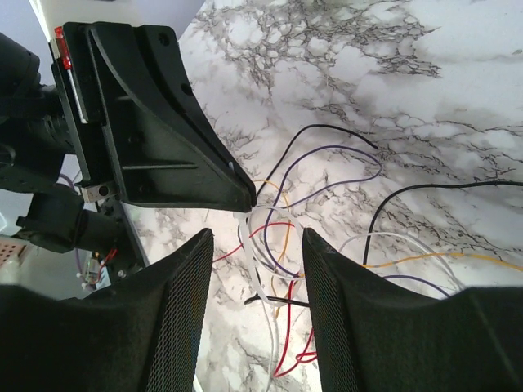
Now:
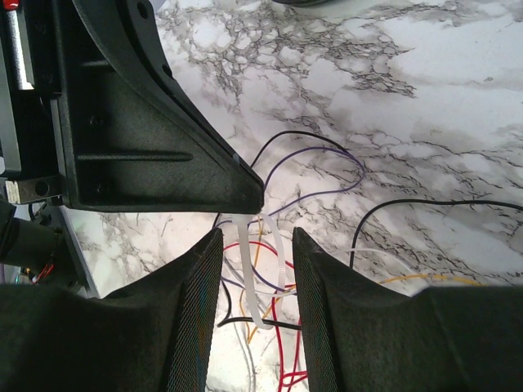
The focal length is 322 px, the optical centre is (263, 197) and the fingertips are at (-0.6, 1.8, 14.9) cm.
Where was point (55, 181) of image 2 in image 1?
[113, 184]
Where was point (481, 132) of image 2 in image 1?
[507, 108]
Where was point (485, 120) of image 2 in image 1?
[511, 95]
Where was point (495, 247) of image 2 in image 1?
[517, 222]
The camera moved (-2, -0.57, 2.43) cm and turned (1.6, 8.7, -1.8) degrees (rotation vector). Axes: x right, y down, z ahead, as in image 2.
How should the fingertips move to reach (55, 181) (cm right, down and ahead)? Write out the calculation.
Same point in image 1: (113, 184)
Lens distortion: small
Corrected for the turn = (113, 184) rotated by (-1.6, -8.7, 1.8) degrees = (49, 186)
Parallax in x = 49 − 55 = -6 px, too small to triangulate
Depth by eye ≈ 13.9 cm
Right of the camera = (x − centre x) × depth ÷ focal length = (55 − 263) × 13.9 ÷ 322 = -9.0 cm
Down from the camera = (y − centre y) × depth ÷ focal length = (181 − 197) × 13.9 ÷ 322 = -0.7 cm
From the fingertips = (right, down, depth) − fingertips = (-9.0, -0.7, 13.9) − (-0.6, 1.8, 14.9) = (-8.4, -2.5, -1.0) cm
Between the fingers? no
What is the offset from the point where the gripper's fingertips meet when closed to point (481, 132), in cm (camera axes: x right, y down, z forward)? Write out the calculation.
Same point in image 1: (507, 108)
Lens distortion: small
Corrected for the turn = (507, 108) rotated by (-1.6, -8.7, 1.8) degrees = (438, 132)
Parallax in x = 438 − 481 = -43 px
Pixels from centre = 438 − 263 = 175 px
Depth = (focal length × move right − pixels from centre × move ahead) ÷ parallax = (322 × (-2) − 175 × 2.43) ÷ (-43) = (-644 − 425.25) ÷ (-43) = -1069.25 ÷ (-43) = 24.9 cm
Right of the camera ≈ 17.1 cm
Down from the camera ≈ -5.1 cm
From the fingertips = (right, down, depth) − fingertips = (17.1, -5.1, 24.9) − (-0.6, 1.8, 14.9) = (17.7, -6.9, 10.0) cm
Between the fingers? no
